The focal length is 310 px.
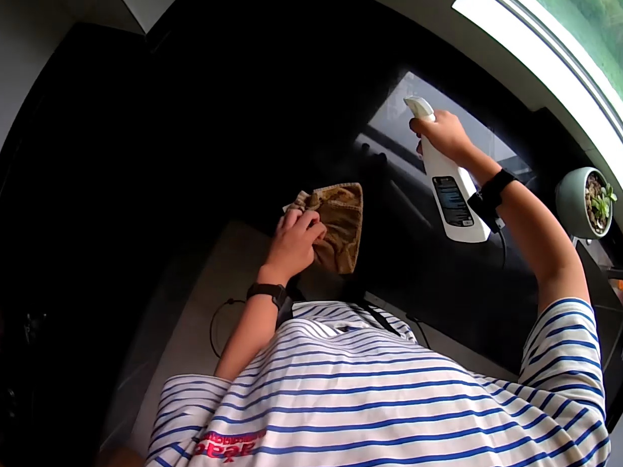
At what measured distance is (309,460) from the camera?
0.17 meters

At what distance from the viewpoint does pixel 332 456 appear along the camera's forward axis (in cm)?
16.9

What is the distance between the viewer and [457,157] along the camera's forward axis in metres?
0.43

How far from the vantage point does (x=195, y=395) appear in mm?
273

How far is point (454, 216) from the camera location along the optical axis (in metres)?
0.50

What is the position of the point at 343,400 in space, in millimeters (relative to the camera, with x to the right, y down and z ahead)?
(27, 132, 221)

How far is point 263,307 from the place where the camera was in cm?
46.9

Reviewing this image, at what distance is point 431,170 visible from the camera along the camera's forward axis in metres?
0.48

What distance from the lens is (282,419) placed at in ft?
0.66

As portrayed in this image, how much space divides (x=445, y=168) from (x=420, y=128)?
0.07 meters

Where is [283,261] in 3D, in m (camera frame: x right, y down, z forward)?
(-0.047, 0.048, 0.529)

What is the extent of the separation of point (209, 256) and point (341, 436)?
43.24 inches

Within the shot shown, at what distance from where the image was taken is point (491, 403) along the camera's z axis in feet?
0.66

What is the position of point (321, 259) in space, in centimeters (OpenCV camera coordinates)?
(2.0, 5.0, 59.7)

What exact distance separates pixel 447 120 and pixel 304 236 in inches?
12.32
